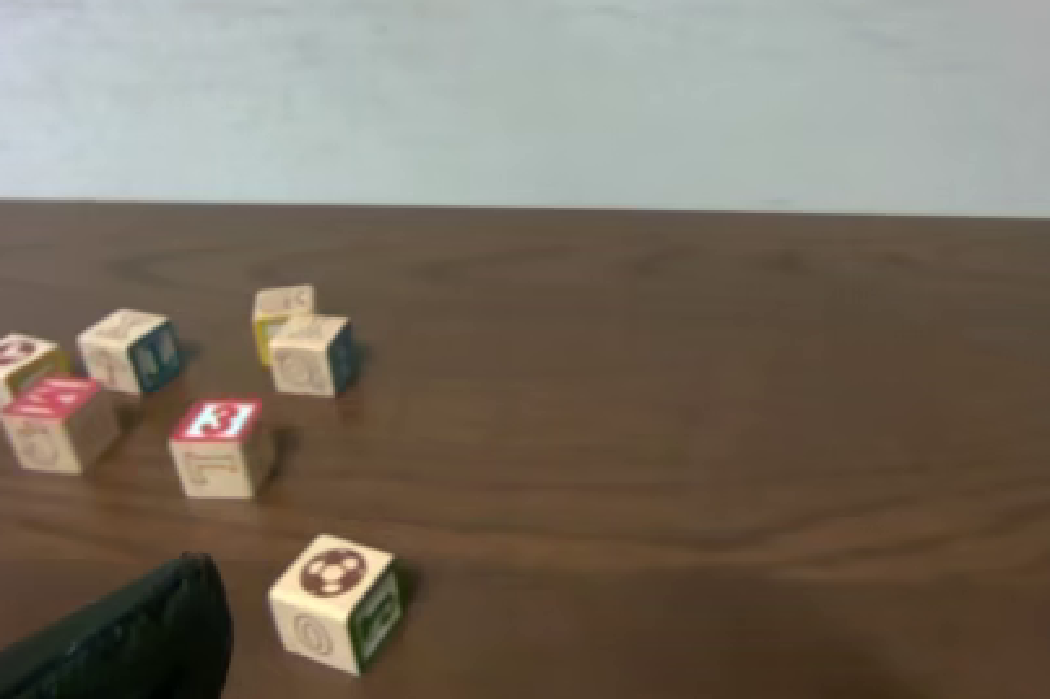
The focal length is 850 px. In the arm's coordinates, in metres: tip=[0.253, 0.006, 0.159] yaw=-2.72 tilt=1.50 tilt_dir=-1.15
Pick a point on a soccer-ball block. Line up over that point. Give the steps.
Soccer-ball block: pixel (333, 601)
Where the gripper would land: below the image
Offset right in the image ~ -0.097 m
Offset up in the image ~ 0.126 m
Image right, in the arm's axes = (cos(yaw), sin(yaw)) = (cos(-2.72), sin(-2.72)) = (-0.912, -0.409)
Image up, in the arm's axes = (-sin(yaw), cos(yaw)) = (0.409, -0.912)
Move = offset right * image right + offset up * image up = -0.097 * (-0.912, -0.409) + 0.126 * (0.409, -0.912) = (0.140, -0.075) m
Target = tip + move = (0.253, 0.006) + (0.140, -0.075) = (0.393, -0.069) m
Distance to move = sqrt(0.140**2 + (-0.075)**2) = 0.159 m
Lined up to begin with (within 0.02 m)? 0.159 >= 0.02, so no
